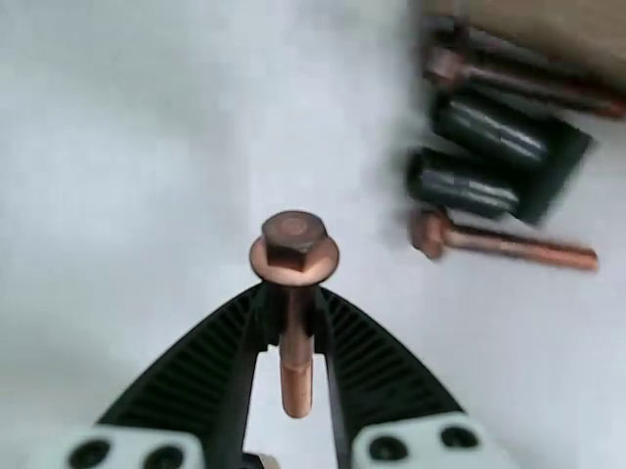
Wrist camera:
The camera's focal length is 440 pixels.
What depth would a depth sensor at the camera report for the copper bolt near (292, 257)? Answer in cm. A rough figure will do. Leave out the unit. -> 10
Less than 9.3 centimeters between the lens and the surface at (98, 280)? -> No
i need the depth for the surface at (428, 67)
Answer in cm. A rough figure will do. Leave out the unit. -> 14
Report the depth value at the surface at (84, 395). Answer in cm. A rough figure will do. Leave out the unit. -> 22
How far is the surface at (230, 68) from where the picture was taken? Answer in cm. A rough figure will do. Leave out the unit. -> 16
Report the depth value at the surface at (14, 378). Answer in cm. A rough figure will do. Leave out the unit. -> 22
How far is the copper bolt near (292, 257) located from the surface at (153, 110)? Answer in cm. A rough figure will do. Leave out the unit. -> 9
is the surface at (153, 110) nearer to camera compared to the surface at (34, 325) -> Yes
